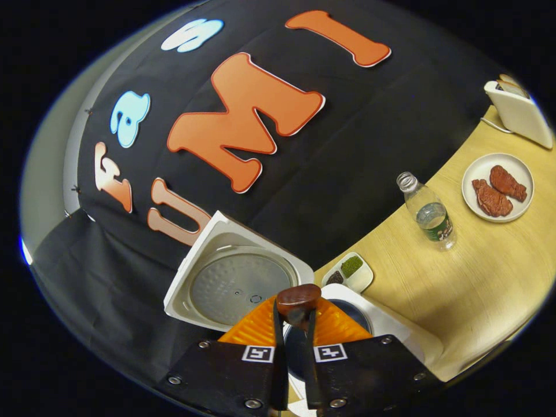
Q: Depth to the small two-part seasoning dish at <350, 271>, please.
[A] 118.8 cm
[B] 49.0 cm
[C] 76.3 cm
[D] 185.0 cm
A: [B] 49.0 cm
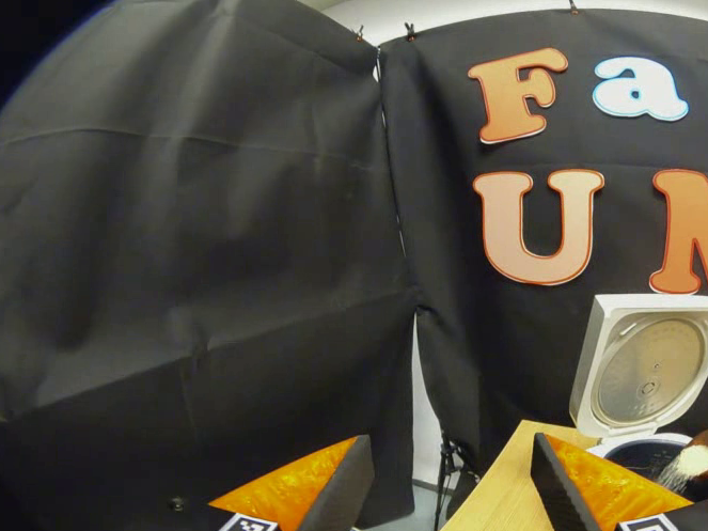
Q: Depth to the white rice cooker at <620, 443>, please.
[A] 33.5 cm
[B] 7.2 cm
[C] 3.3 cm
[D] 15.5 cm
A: [A] 33.5 cm
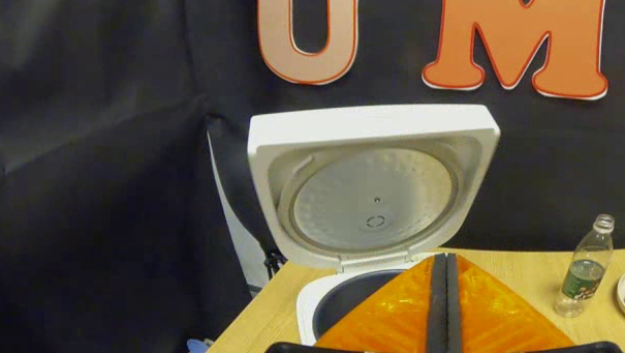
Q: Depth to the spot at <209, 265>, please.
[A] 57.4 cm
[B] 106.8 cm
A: [B] 106.8 cm
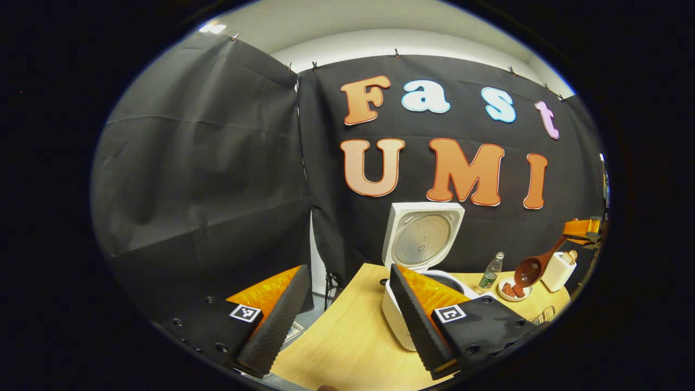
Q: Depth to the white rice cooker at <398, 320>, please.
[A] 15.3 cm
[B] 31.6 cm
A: [B] 31.6 cm
